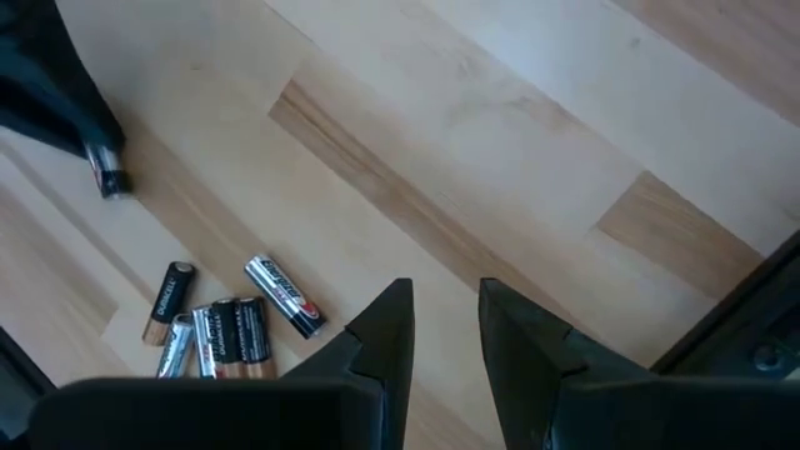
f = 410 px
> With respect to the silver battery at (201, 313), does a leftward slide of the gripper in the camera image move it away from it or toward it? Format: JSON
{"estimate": "toward it"}
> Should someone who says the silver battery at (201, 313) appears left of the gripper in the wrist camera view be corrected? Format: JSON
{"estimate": "no"}
